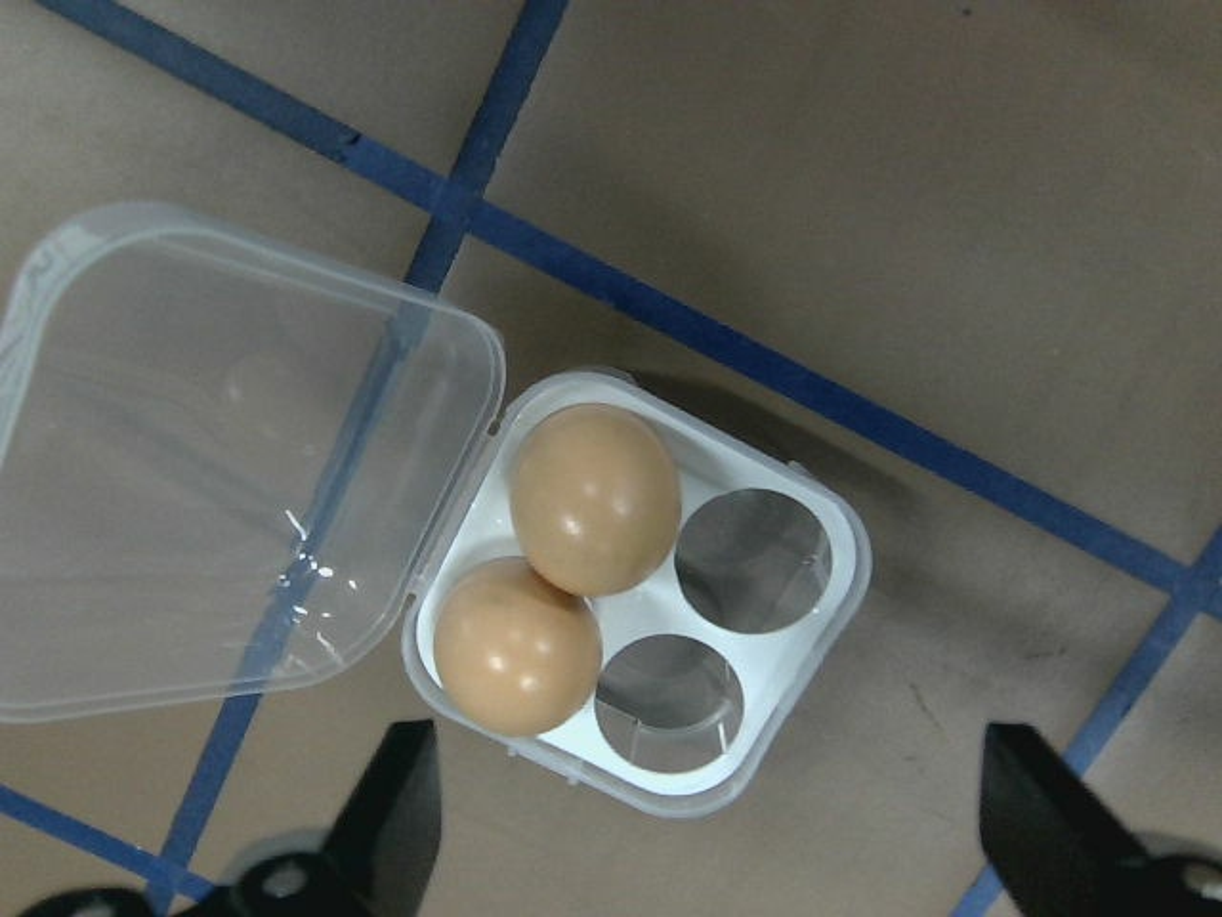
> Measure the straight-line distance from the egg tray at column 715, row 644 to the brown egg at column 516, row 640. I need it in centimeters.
roughly 5.8 centimeters
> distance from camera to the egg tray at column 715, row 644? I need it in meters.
roughly 0.238 meters
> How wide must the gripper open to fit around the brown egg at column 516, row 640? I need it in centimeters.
roughly 4.3 centimeters
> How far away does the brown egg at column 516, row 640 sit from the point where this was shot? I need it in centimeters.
roughly 20.9 centimeters
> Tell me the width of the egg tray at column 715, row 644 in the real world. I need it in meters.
roughly 0.104 meters
